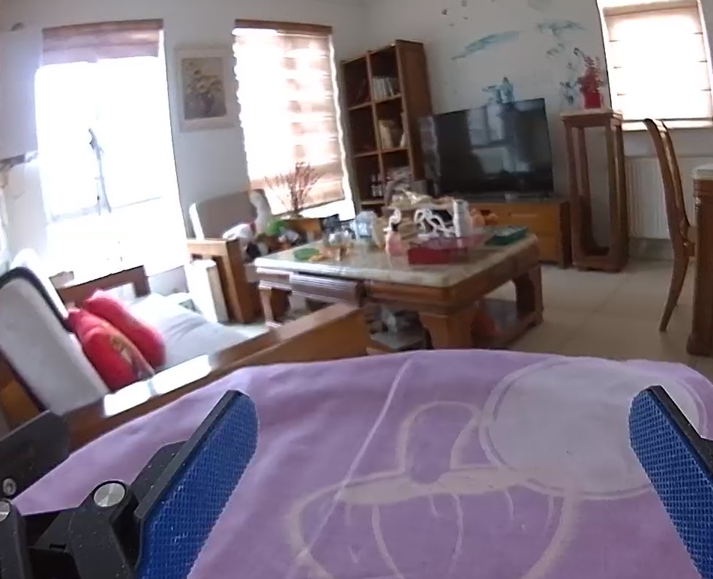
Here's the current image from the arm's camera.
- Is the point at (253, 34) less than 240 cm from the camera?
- No
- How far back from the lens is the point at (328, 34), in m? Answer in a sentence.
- The z-distance from the camera to the point at (328, 34) is 4.279 m.
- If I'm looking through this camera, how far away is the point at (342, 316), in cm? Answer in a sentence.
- The camera is separated from the point at (342, 316) by 113.0 cm.
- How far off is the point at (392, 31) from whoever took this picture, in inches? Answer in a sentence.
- From the lens, the point at (392, 31) is about 168.3 in away.
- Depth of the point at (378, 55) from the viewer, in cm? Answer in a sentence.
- The point at (378, 55) lies at roughly 410.9 cm from the camera.
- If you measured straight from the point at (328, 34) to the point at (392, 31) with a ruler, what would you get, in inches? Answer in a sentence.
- A straight line from the point at (328, 34) to the point at (392, 31) would be 26.0 in long.
